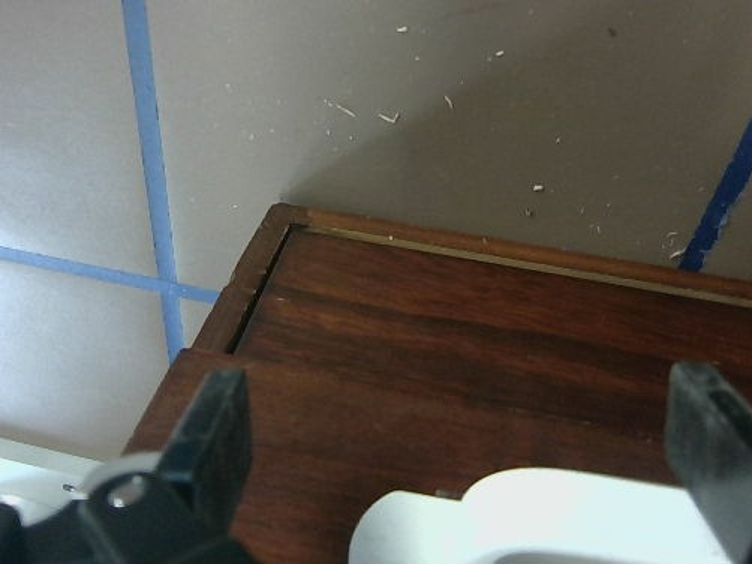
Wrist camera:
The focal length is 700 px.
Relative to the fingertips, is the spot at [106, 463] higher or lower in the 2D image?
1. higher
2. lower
2
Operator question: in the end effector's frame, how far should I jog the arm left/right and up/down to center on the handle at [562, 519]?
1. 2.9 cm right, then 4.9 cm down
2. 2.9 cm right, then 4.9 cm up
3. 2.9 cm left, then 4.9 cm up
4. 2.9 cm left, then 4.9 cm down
1
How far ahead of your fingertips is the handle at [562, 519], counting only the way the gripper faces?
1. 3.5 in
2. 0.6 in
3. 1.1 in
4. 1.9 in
2
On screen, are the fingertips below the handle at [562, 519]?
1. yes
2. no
2
